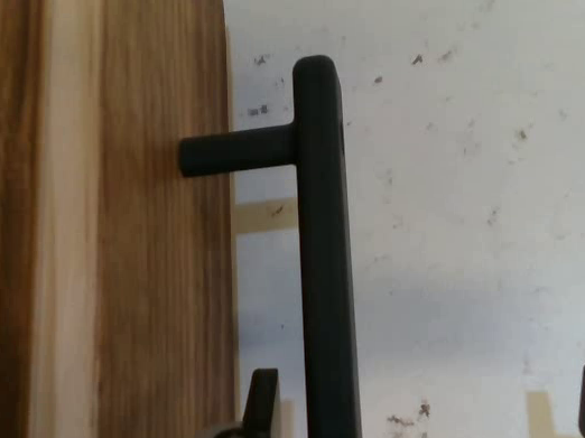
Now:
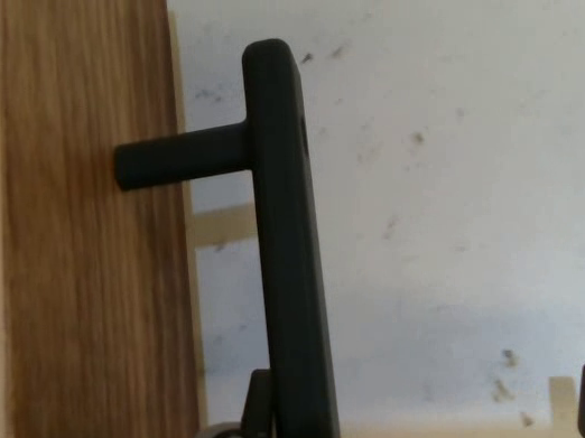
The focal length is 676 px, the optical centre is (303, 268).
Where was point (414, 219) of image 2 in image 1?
[516, 207]
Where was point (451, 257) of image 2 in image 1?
[550, 243]
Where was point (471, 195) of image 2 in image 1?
[571, 188]
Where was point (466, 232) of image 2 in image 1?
[566, 221]
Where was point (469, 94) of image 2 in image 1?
[572, 97]
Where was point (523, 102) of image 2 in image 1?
out of view
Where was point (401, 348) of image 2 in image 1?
[501, 324]
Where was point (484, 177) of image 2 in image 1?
[584, 172]
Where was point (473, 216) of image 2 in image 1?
[573, 207]
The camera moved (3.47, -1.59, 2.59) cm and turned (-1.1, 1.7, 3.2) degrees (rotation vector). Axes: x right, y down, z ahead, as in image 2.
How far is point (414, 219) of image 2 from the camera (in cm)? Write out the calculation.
Same point in image 1: (516, 207)
Lens distortion: small
Without the rotation = (516, 207) rotated by (1.1, -1.7, -3.2) degrees = (491, 183)
Parallax in x = 491 - 414 = 77 px
Pixels from centre = 491 - 303 = 188 px
Depth = (focal length * move right - pixels from centre * move ahead) / parallax = (676 * 3.47 - 188 * 2.59) / 77 = (2345.72 - 486.92) / 77 = 1858.8 / 77 = 24.1 cm
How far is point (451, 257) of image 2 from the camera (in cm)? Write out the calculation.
Same point in image 1: (550, 243)
Lens distortion: small
Without the rotation = (550, 243) rotated by (1.1, -1.7, -3.2) degrees = (526, 217)
Parallax in x = 526 - 451 = 75 px
Pixels from centre = 526 - 303 = 223 px
Depth = (focal length * move right - pixels from centre * move ahead) / parallax = (676 * 3.47 - 223 * 2.59) / 75 = (2345.72 - 577.57) / 75 = 1768.15 / 75 = 23.6 cm
